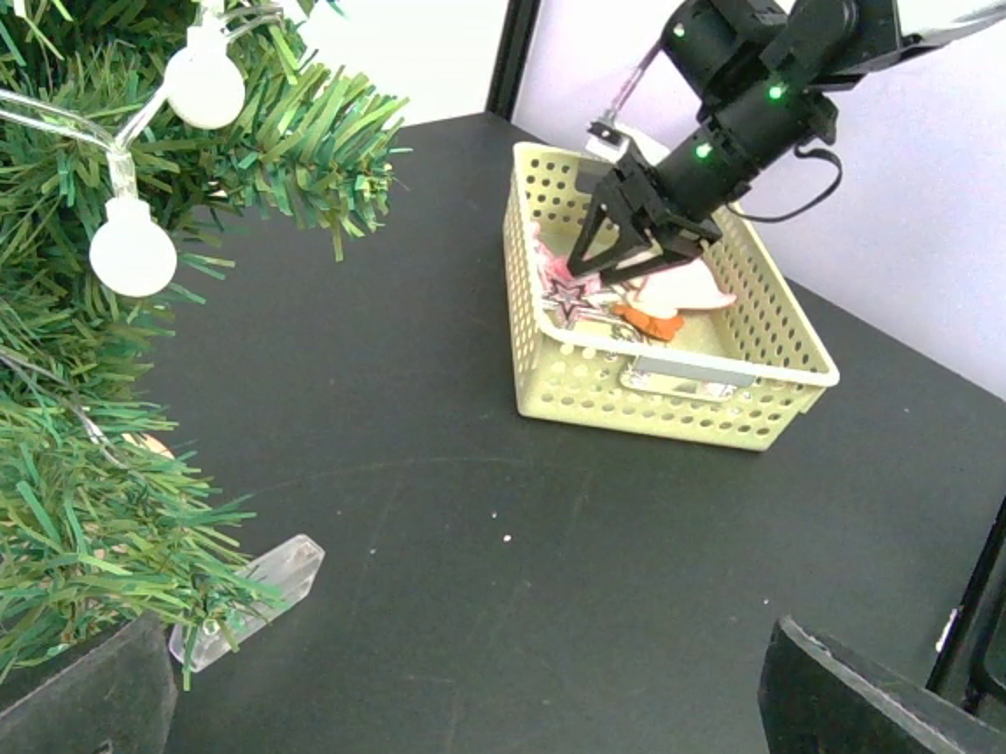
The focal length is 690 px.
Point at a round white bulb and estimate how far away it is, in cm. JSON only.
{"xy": [133, 254], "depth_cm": 13.2}
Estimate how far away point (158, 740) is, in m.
0.092
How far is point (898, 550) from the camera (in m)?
0.463
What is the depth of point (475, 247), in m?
0.631
